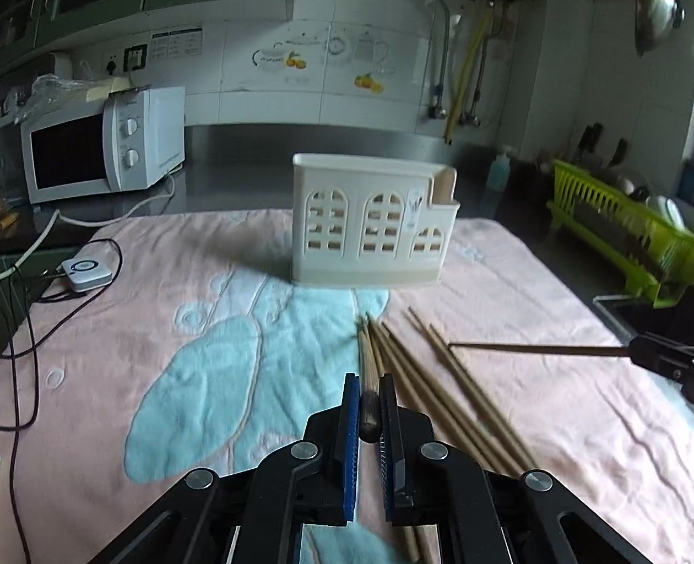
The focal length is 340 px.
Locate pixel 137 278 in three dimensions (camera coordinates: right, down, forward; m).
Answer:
(-0.270, -0.007, 0.378)

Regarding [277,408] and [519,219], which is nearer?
[277,408]

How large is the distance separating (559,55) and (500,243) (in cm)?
87.4

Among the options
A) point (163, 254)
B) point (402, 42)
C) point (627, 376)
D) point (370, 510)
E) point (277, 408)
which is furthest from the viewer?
point (402, 42)

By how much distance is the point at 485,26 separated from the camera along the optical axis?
2.689 feet

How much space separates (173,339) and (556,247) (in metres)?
0.763

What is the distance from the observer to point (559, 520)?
0.046 m

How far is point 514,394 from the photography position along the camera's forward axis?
10.95 inches

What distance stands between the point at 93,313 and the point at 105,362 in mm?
91

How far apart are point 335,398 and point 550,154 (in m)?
1.192

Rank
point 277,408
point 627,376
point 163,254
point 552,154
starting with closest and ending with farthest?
point 277,408
point 627,376
point 163,254
point 552,154

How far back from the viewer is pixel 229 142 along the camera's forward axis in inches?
39.19

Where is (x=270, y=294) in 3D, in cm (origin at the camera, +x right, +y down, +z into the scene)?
(-8.7, 1.4, 38.0)

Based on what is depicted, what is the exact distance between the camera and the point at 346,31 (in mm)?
867

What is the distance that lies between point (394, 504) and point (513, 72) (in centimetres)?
134.0

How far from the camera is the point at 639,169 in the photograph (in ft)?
2.305

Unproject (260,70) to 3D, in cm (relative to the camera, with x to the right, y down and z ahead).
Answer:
(-28.3, -66.7, 89.7)

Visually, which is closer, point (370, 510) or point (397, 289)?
point (370, 510)

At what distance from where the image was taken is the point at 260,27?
0.815m

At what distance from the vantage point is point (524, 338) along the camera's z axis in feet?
1.148

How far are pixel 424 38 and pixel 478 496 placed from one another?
1228 mm

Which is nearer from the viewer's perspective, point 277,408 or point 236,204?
point 277,408

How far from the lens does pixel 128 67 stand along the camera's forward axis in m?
0.774
